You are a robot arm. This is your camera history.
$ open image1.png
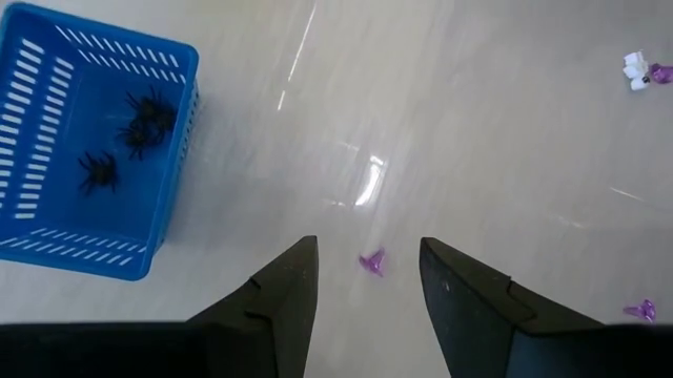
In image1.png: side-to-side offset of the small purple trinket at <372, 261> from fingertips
right: 1.7 centimeters

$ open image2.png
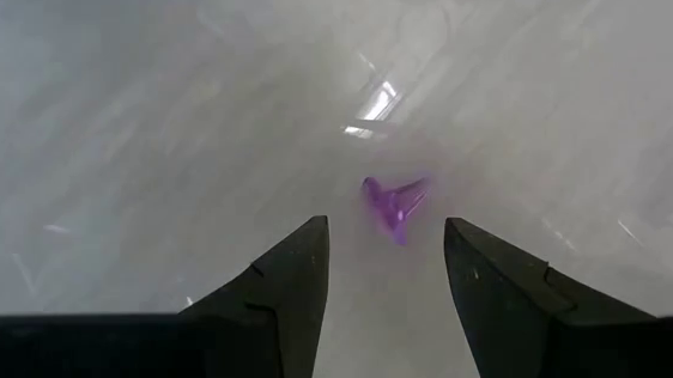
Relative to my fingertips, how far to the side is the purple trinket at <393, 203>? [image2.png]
right: 0.3 centimeters

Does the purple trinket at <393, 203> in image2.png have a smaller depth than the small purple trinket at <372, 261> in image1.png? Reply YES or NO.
YES

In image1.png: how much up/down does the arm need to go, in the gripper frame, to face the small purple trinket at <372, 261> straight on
down: 9.7 centimeters

